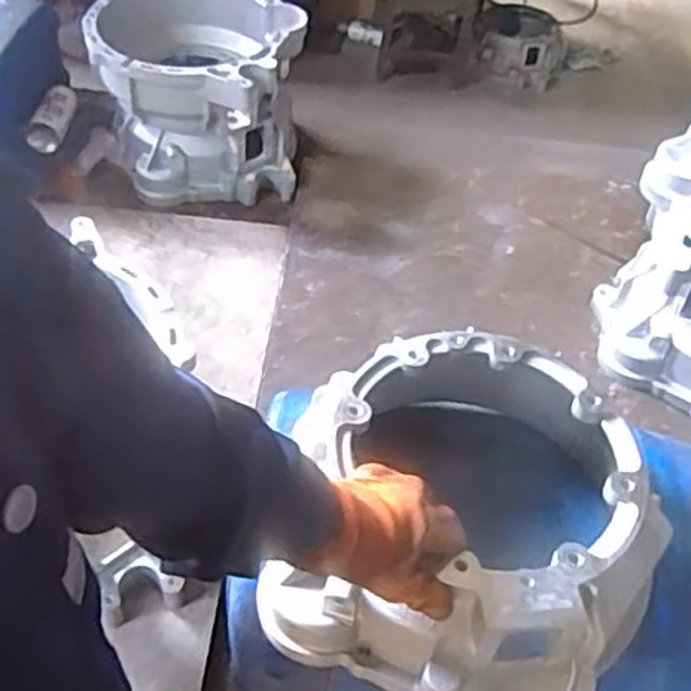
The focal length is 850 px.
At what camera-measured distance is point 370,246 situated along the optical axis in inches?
55.87

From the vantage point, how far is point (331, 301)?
4.280 feet

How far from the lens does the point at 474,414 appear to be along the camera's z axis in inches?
34.50

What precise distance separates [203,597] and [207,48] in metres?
1.019

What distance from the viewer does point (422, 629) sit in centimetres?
61.3

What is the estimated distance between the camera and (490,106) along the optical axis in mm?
2708

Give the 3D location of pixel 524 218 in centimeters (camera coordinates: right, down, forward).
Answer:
(30.9, -22.0, 147.8)

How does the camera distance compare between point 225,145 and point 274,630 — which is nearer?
point 274,630

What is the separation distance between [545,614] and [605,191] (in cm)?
112.8

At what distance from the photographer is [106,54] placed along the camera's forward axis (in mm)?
1281

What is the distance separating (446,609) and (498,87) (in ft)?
7.815

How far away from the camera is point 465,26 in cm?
259.6

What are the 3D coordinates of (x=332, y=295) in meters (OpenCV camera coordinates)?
(-0.021, -0.077, 1.315)

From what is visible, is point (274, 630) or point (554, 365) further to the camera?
point (554, 365)

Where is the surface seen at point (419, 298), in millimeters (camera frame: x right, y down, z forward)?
(114, -73, 1328)

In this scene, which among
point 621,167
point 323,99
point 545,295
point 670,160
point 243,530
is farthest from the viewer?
point 323,99

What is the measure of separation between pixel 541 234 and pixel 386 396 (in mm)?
707

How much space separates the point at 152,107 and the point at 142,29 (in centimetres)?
29.4

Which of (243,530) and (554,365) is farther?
(554,365)

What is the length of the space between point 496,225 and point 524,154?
25.6 centimetres

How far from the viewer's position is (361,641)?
2.199 ft

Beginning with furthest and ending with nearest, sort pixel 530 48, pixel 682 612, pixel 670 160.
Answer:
1. pixel 530 48
2. pixel 670 160
3. pixel 682 612

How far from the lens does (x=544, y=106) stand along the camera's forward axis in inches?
107.18
